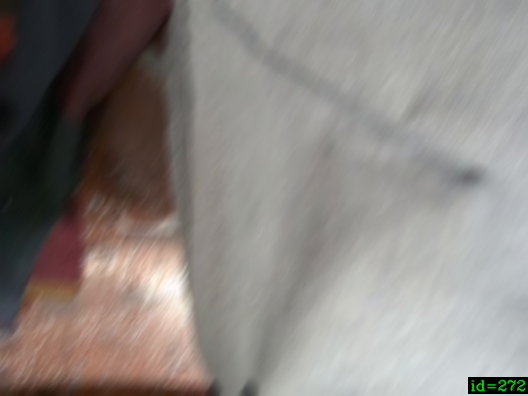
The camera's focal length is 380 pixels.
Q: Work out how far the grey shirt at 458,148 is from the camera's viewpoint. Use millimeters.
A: 128
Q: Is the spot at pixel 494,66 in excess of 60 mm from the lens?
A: yes
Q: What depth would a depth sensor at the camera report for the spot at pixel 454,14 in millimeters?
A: 118
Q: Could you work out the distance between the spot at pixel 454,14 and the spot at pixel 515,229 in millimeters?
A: 73
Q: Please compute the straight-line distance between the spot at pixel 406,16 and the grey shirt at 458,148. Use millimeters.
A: 42
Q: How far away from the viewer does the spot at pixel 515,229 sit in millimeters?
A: 142
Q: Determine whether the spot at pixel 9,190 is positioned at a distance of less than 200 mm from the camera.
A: yes
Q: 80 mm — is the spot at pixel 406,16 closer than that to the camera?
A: no
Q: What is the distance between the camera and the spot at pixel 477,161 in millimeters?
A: 130
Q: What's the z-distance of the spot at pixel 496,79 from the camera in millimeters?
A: 124
